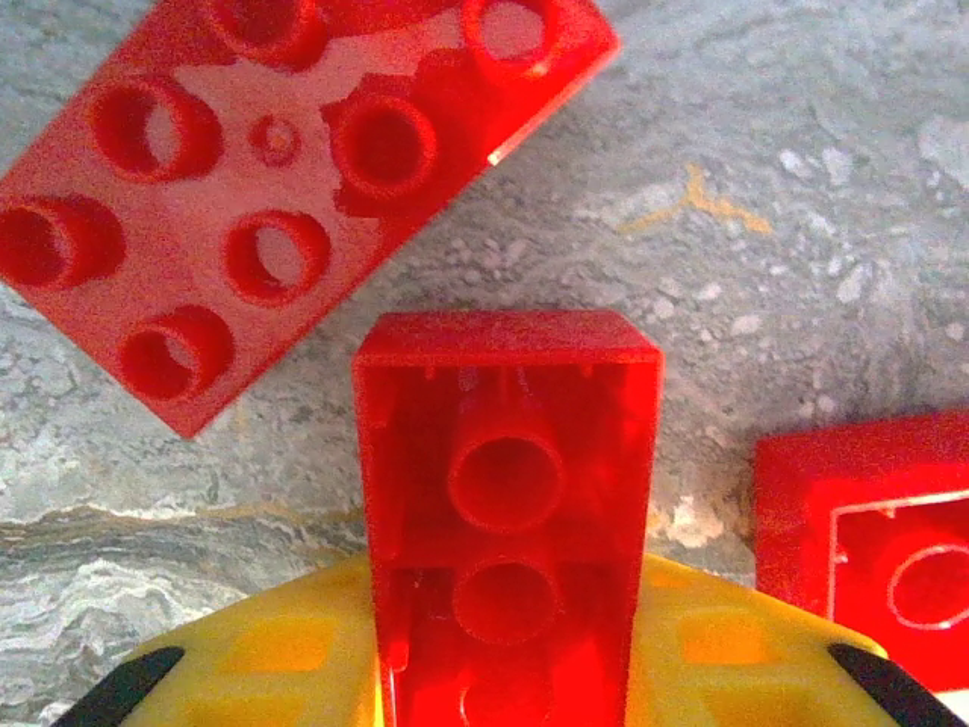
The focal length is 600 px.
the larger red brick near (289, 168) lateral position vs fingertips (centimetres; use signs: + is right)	-2.1
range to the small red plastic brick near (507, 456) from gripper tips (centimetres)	3.6
